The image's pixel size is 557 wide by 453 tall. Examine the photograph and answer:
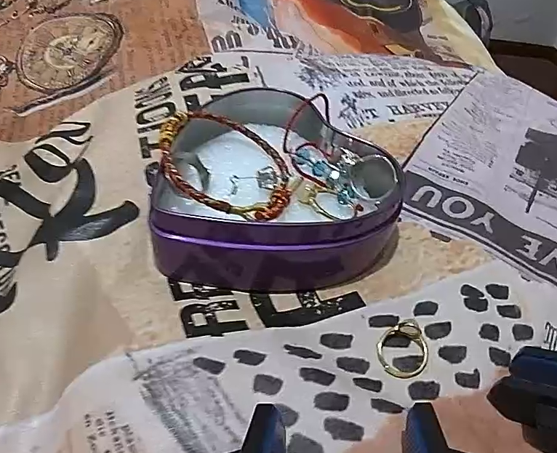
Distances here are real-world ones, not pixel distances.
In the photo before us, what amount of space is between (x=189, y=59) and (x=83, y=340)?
0.346 metres

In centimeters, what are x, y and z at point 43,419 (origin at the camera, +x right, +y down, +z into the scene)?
(-8.7, 6.3, 13.3)

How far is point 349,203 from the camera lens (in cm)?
17.7

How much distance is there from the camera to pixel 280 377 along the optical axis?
0.138 m

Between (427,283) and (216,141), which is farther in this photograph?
(216,141)

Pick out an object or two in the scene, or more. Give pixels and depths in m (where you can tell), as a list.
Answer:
- purple heart-shaped tin (272, 258): 0.158 m
- gold ring (402, 349)

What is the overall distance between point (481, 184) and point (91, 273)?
0.192 m

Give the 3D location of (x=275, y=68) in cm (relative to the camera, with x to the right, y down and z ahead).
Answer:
(-0.4, -10.2, 27.7)

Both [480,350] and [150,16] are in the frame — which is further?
[150,16]

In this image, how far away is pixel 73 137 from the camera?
282mm

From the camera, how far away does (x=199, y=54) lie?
42.5 cm

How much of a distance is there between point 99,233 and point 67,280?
25mm

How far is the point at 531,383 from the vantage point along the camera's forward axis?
12.4cm

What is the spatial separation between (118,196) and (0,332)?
3.21 inches

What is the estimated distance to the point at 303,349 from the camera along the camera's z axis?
0.491ft

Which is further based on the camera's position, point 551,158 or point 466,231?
point 551,158

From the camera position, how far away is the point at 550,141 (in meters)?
0.255

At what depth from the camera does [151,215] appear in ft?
0.511
